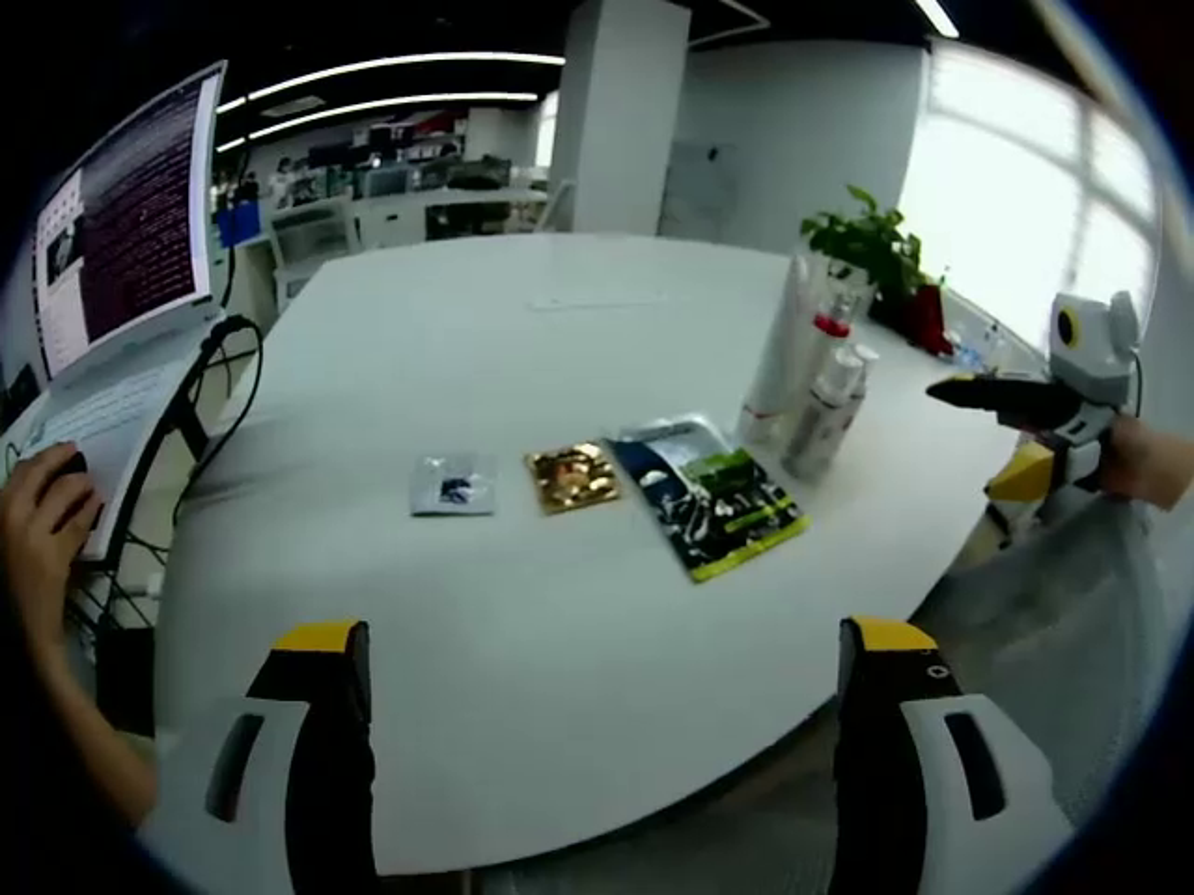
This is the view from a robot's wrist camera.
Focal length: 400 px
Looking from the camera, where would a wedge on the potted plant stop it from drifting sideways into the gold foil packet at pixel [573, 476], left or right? Left.
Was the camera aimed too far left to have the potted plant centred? Yes.
